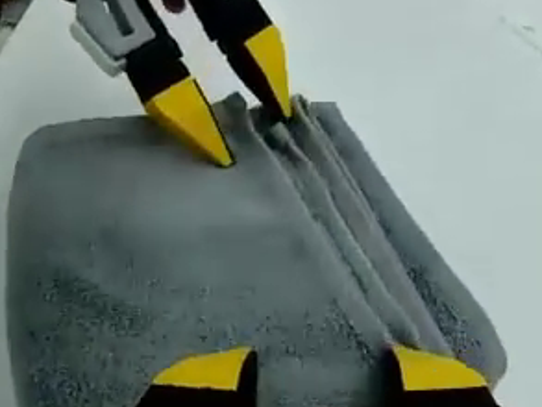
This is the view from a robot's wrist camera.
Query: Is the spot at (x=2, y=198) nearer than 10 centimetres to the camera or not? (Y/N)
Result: N
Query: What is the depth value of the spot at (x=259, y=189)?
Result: 18.1 centimetres
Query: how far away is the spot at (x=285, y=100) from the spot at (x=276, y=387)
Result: 14.3 centimetres
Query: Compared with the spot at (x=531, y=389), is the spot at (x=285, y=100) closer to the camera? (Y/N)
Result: N
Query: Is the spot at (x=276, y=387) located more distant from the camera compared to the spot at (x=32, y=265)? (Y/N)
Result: N
